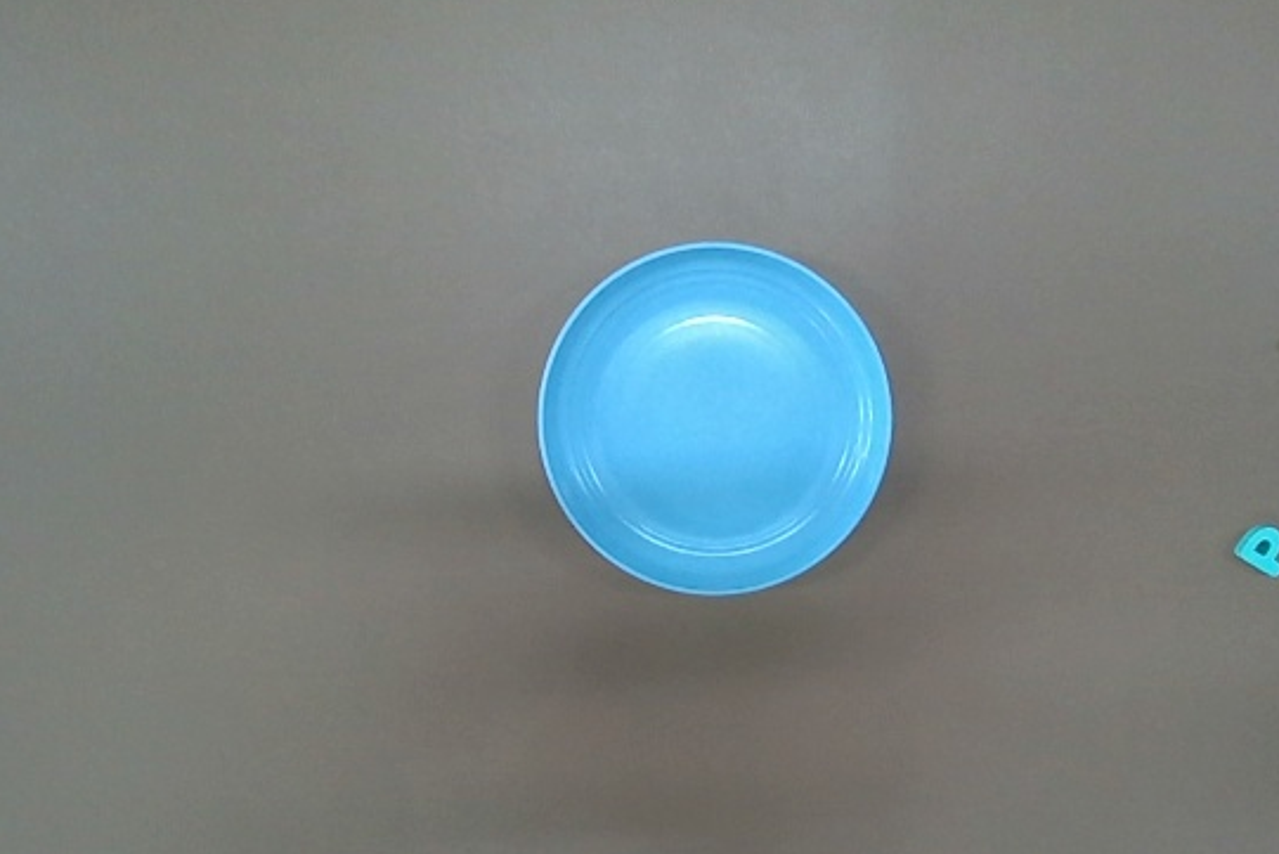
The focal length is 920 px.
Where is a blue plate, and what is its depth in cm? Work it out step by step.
Pixel: (712, 403)
Edge pixels: (540, 419), (890, 419)
Size in pixels = 890 - 540 = 350 px
Actual size ~ 19.5 cm
Distance = focal length * actual size / size in pixels = 920 * 19.5 / 350 = 51.3 cm
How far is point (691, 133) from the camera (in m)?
0.49
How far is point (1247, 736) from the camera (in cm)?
59.8
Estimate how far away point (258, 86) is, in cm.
48.2
